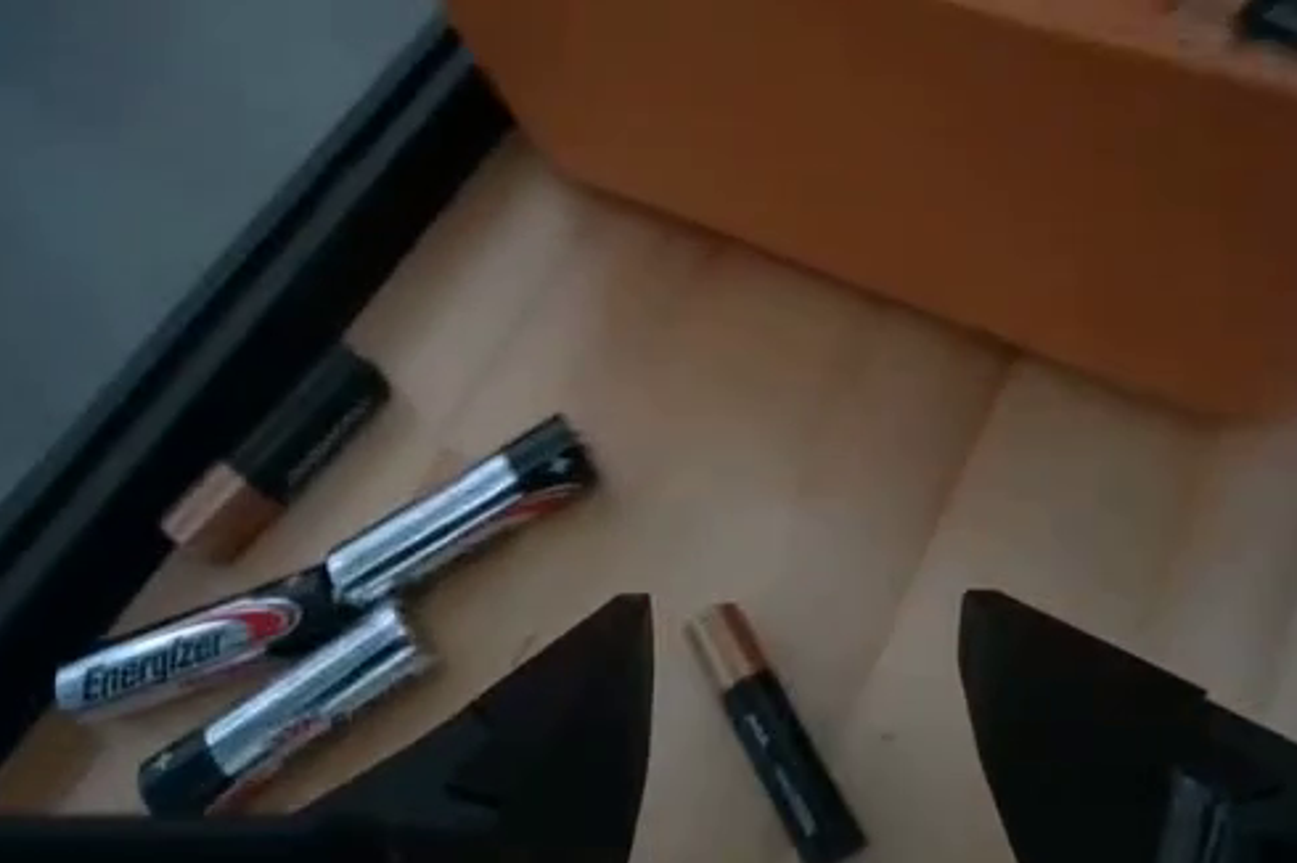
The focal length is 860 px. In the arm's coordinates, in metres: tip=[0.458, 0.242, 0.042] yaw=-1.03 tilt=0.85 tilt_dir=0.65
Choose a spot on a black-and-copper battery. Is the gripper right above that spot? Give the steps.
Black-and-copper battery: at (821, 824)
Spot straight below the gripper: (806, 698)
Error right in the picture ≈ 0.001 m
Error up in the picture ≈ -0.019 m
Picture right, in the arm's axes = (cos(yaw), sin(yaw)) = (cos(-1.03), sin(-1.03)) = (0.515, -0.857)
Picture up, in the arm's axes = (-sin(yaw), cos(yaw)) = (0.857, 0.515)
Move = error right × picture right + error up × picture up = 0.001 × (0.515, -0.857) + (-0.019) × (0.857, 0.515) = (-0.016, -0.011) m
Goal = tip + move = (0.458, 0.242) + (-0.016, -0.011) = (0.442, 0.231) m
Distance to move = √((-0.016)² + (-0.011)²) = 0.019 m
Lined up (within 0.02 m)? 0.019 < 0.02, so yes
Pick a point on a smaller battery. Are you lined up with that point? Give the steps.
Smaller battery: at (231, 753)
Spot straight below the gripper: (806, 698)
Error right in the picture ≈ -0.092 m
Error up in the picture ≈ -0.009 m
Picture right, in the arm's axes = (cos(yaw), sin(yaw)) = (cos(-1.03), sin(-1.03)) = (0.515, -0.857)
Picture up, in the arm's axes = (-sin(yaw), cos(yaw)) = (0.857, 0.515)
Move = error right × picture right + error up × picture up = -0.092 × (0.515, -0.857) + (-0.009) × (0.857, 0.515) = (-0.055, 0.074) m
Goal = tip + move = (0.458, 0.242) + (-0.055, 0.074) = (0.403, 0.316) m
Distance to move = √((-0.055)² + 0.074²) = 0.092 m
Lined up (within 0.02 m)? 0.092 ≥ 0.02, so no
